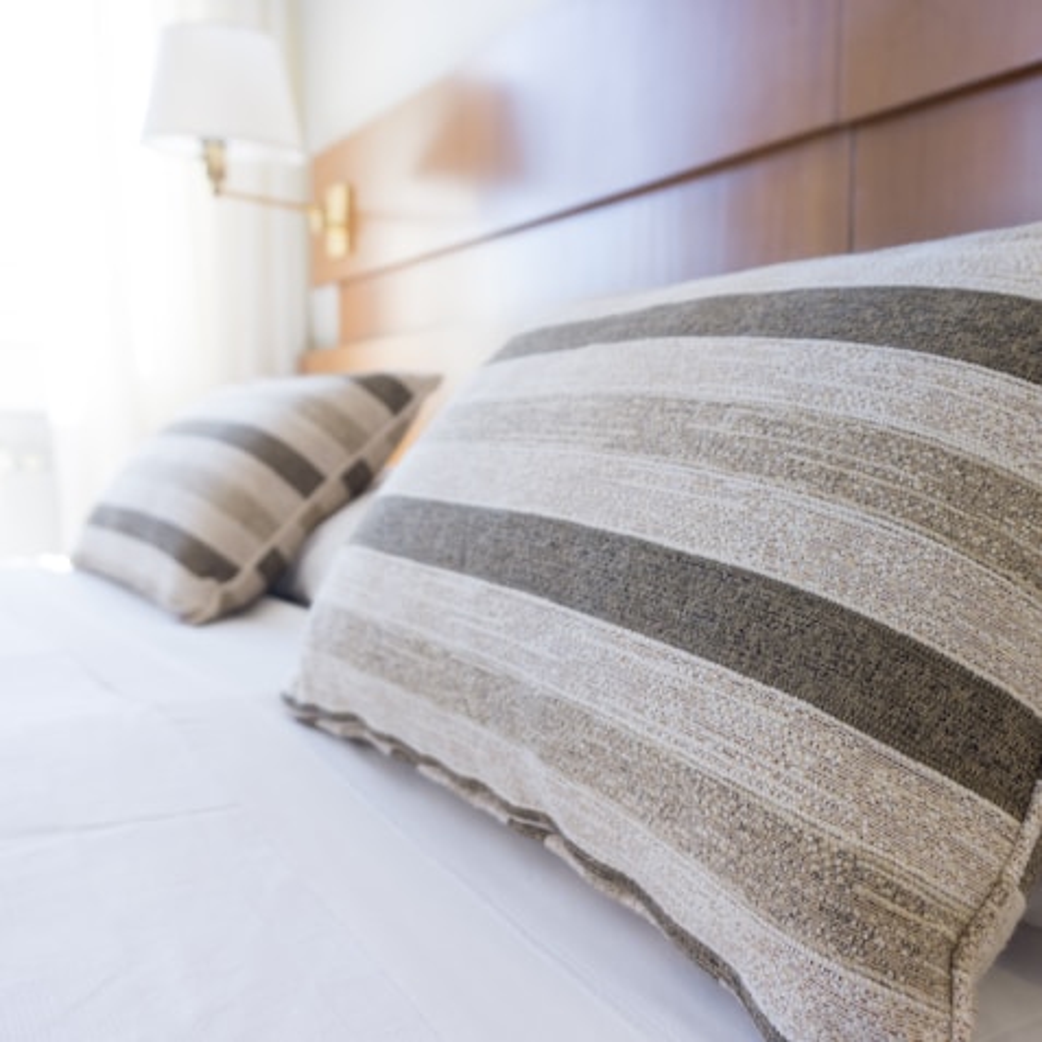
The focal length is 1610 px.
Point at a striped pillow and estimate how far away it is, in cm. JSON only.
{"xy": [245, 488], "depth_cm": 177.0}
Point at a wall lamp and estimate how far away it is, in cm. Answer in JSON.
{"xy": [234, 116], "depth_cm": 224.0}
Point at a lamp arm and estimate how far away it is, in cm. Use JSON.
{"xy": [317, 215], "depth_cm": 254.5}
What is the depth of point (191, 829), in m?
1.175
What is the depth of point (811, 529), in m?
1.039
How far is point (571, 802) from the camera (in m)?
1.091
